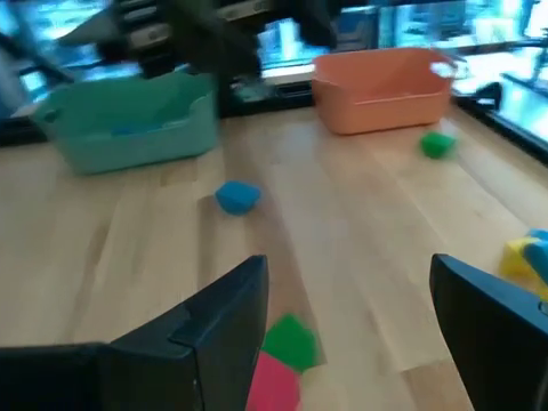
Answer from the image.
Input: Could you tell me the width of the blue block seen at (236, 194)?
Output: 38 mm
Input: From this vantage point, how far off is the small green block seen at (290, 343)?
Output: 243 mm
